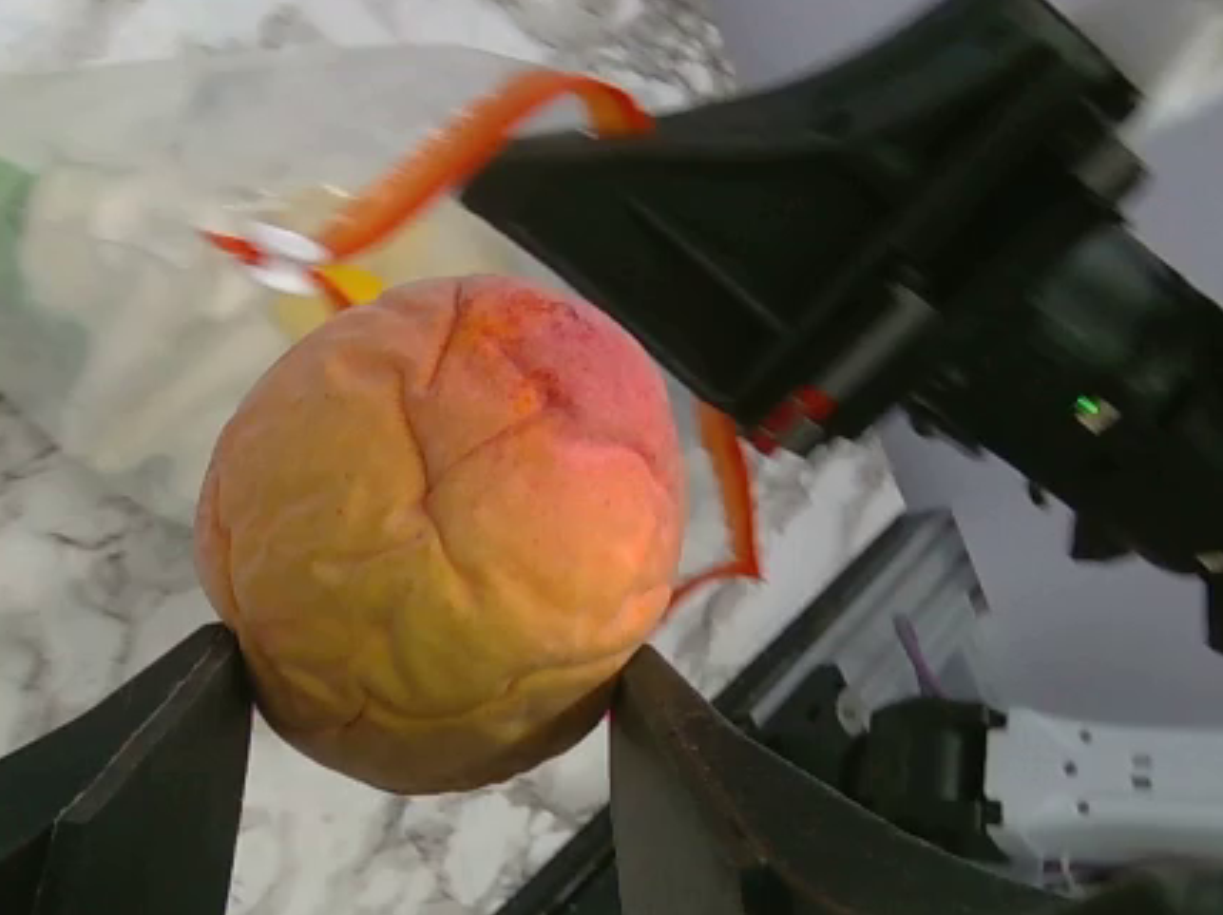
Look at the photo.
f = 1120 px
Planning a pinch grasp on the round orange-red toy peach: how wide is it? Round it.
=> 6cm
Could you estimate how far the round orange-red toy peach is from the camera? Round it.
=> 12cm
